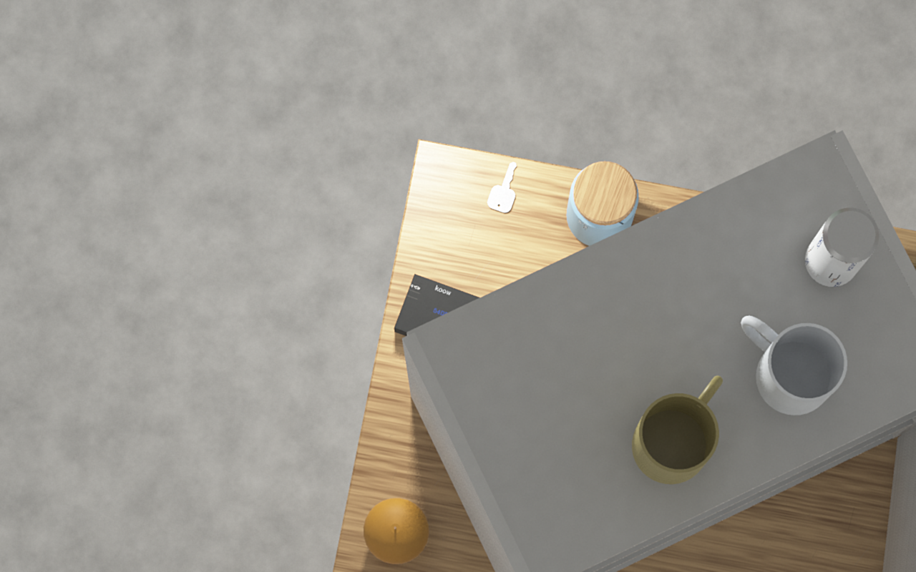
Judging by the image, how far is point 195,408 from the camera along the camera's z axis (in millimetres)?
3757

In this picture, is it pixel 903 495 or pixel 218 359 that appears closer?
pixel 903 495

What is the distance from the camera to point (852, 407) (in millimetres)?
2494

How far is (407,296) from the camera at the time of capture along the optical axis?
114.49 inches

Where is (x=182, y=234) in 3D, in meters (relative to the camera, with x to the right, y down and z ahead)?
(-0.411, -0.077, 3.805)

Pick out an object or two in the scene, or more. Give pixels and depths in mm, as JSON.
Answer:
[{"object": "jar", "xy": [601, 201], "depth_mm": 2824}, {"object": "key", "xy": [503, 193], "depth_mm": 2955}]

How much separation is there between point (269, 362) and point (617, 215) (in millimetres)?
1070

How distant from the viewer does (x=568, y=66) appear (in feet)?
12.630

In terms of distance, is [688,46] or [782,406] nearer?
[782,406]

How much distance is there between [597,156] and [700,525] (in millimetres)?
1163

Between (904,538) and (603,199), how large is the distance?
19.45 inches

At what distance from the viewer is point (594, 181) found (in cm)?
282.8

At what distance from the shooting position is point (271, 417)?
3755 mm

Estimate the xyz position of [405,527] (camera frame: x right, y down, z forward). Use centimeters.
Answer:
(-5.8, 26.7, 282.2)

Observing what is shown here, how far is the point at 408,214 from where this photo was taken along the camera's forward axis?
9.692ft

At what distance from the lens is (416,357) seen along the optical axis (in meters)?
2.504

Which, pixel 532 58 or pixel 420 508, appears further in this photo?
pixel 532 58

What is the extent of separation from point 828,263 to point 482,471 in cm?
39.0
